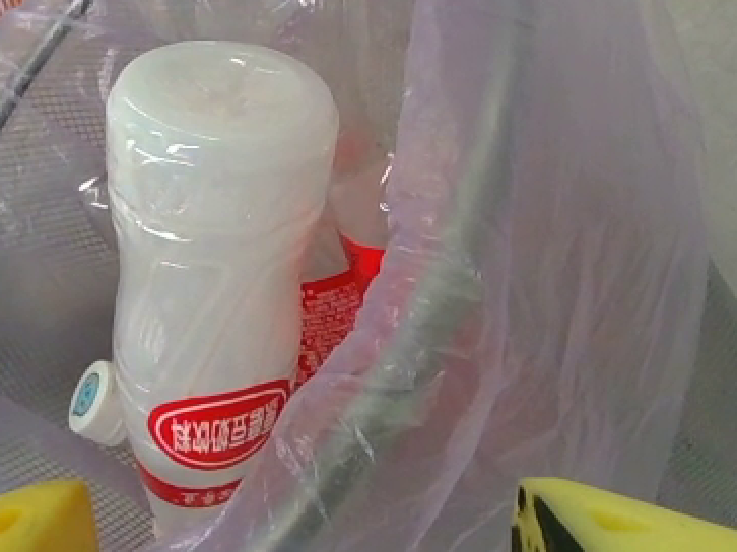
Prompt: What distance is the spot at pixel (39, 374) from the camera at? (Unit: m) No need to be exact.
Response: Roughly 0.30m

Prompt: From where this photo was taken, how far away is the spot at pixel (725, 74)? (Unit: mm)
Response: Roughly 438mm

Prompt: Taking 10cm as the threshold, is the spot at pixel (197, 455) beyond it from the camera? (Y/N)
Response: Y

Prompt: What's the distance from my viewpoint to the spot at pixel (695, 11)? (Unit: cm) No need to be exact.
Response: Roughly 47cm

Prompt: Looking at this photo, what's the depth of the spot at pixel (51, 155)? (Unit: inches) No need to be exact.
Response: Roughly 12in

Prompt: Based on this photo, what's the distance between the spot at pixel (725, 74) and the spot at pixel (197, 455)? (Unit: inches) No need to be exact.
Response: Roughly 14in

